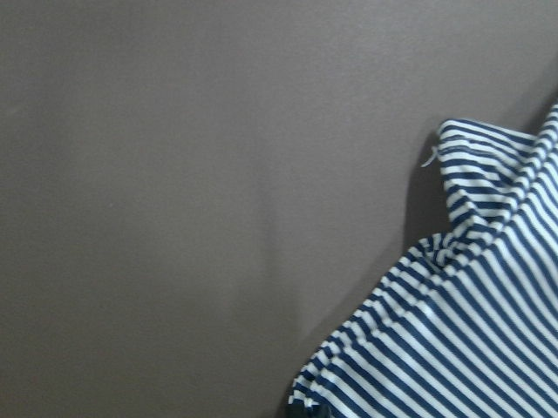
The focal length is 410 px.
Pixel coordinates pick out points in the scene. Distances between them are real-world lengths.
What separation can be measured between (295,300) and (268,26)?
4.61 inches

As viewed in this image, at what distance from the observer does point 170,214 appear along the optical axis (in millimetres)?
159

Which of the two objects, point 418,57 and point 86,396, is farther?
point 418,57

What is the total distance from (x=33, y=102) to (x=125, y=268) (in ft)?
0.237

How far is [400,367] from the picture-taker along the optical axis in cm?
15.8

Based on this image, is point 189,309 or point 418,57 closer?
point 189,309

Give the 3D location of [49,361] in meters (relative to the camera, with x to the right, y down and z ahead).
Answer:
(-0.083, 0.055, 0.146)

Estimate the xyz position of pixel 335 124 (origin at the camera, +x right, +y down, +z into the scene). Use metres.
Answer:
(0.024, -0.038, 0.176)

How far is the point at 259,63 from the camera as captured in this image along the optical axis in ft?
0.565

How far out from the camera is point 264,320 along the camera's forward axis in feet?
0.534

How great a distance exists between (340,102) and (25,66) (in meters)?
0.126

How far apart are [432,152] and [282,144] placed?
0.228 feet

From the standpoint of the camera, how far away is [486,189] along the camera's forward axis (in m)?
0.163

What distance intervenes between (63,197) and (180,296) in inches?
2.28

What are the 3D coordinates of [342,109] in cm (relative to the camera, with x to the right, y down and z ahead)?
(2.7, -4.5, 17.8)

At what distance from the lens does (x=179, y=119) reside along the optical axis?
16.3cm

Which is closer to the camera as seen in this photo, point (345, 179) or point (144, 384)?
point (144, 384)

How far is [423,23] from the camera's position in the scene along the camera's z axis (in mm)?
190

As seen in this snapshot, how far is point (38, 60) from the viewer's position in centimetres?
15.5

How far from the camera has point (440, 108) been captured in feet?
0.615

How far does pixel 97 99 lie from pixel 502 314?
0.599ft
